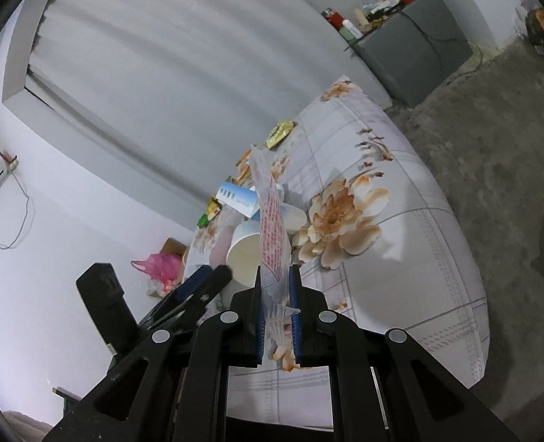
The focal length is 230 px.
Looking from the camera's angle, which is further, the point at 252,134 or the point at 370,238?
the point at 252,134

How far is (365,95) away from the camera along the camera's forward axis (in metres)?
0.352

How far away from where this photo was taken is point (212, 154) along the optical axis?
1.212 meters

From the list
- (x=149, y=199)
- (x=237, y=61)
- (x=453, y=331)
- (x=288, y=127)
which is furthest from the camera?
(x=149, y=199)

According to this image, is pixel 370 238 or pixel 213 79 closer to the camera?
pixel 370 238

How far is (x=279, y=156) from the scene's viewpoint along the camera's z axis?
467 millimetres

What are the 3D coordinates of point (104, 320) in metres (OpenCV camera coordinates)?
(-0.143, 0.084, 0.138)

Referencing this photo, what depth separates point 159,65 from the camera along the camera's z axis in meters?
0.839

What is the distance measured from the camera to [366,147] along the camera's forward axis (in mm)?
250

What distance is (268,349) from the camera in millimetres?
220

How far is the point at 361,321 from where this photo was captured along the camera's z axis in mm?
151

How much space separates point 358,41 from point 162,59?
92.3cm

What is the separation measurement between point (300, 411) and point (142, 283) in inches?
69.20

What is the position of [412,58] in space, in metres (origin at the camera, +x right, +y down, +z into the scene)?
(0.579, -0.683, 0.621)

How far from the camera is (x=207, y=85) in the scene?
934 millimetres

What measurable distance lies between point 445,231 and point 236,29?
42.28 inches

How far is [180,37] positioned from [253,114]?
57.2cm

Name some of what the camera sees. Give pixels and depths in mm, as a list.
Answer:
- pink bag [158,265]: 1370 mm
